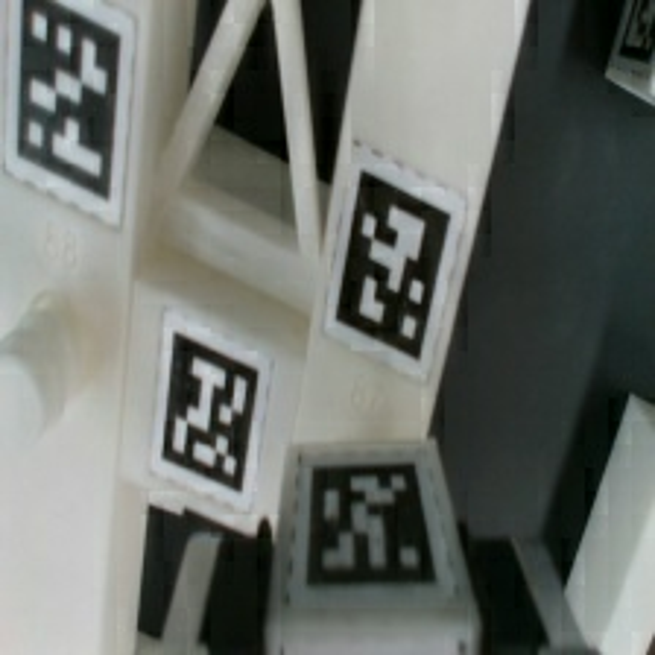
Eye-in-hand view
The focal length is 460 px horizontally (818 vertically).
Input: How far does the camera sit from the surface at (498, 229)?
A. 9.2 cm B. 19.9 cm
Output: B
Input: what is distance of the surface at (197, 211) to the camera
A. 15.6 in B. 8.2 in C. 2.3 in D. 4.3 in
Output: D
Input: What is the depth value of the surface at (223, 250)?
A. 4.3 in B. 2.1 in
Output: A
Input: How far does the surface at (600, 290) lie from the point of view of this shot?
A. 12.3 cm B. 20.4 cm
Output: B
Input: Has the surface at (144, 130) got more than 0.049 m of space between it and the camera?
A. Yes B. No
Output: A
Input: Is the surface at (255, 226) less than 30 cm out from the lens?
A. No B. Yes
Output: B
